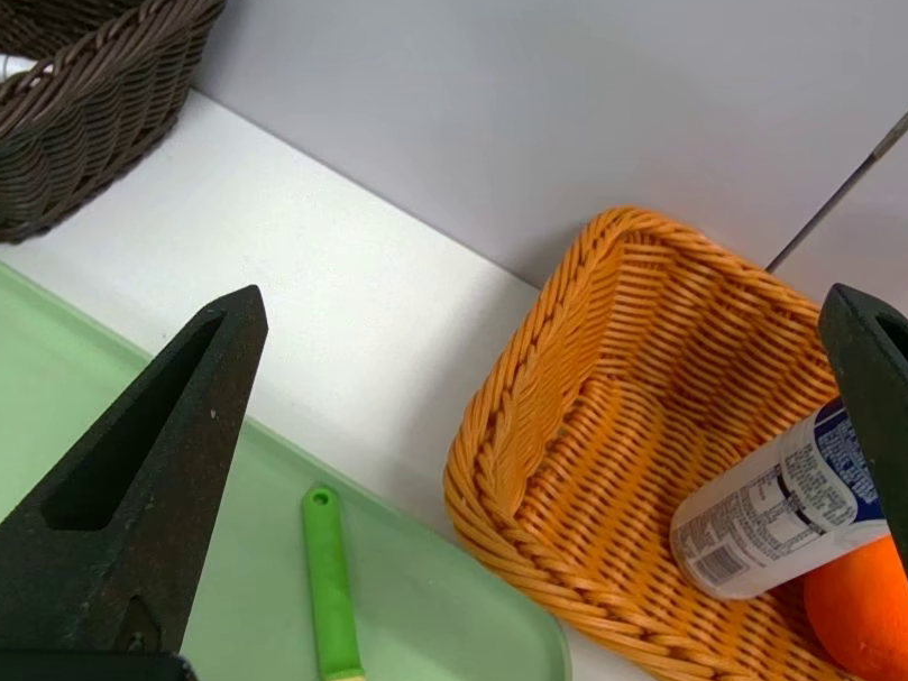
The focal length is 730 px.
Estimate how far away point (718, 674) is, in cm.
22.5
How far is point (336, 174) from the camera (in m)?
0.429
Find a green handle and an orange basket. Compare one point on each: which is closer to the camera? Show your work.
Green handle: at (339, 659), depth: about 26.3 cm
Orange basket: at (663, 367), depth: about 37.7 cm
Depths: 26.3 < 37.7
Closer: green handle
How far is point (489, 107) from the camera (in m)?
0.354
